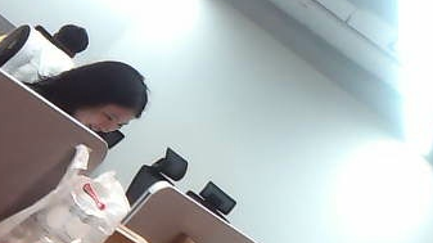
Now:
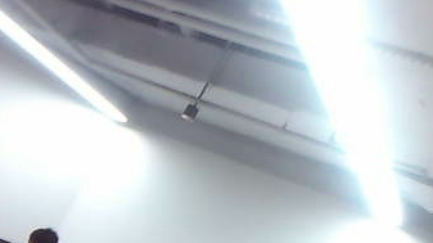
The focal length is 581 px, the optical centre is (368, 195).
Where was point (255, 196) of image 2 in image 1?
[295, 84]
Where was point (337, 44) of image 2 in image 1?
out of view
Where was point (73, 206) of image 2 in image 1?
[119, 42]
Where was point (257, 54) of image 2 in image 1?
out of view
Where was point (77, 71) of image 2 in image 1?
out of view
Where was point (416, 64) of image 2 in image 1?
out of view
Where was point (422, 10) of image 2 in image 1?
out of view
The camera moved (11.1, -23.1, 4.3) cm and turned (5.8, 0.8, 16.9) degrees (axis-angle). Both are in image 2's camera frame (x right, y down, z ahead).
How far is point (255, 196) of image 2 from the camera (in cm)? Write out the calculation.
Match in image 1: (295, 84)
Lens distortion: small
Without the rotation = (295, 84) rotated by (-5.8, -0.8, -16.9) degrees = (267, 170)
Disparity in y = 170 - 196 = -26 px
Pixels from centre = 170 - 195 = -25 px
Depth = (focal length * move down - pixels from centre * move ahead) / disparity = (581 * (-23.1) - (-25) * 4.3) / (-26) = (-13421.1 - (-107.5)) / (-26) = -13313.6 / (-26) = 512.1 cm
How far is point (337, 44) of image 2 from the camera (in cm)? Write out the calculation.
Match in image 1: out of view, so can't triangulate
Depth by eye: about 286.9 cm
